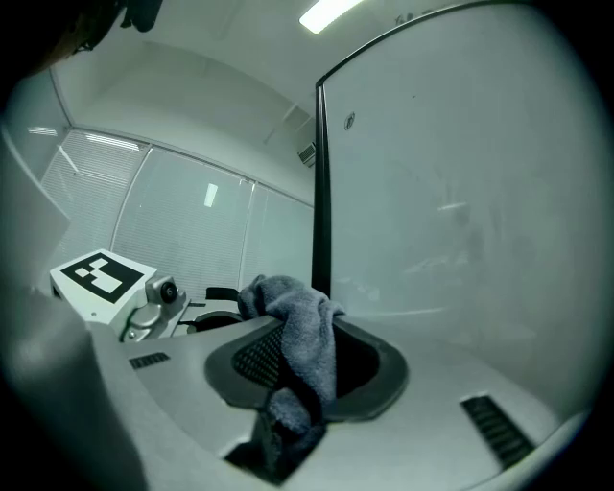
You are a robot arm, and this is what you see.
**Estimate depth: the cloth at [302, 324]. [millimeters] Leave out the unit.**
79

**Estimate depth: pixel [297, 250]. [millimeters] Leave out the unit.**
1725

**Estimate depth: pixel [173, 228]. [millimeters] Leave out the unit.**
914

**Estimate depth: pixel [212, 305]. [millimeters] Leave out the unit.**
117

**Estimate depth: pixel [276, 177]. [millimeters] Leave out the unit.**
1645

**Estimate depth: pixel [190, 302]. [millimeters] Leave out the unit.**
115

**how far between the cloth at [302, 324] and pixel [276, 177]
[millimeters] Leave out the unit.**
1810

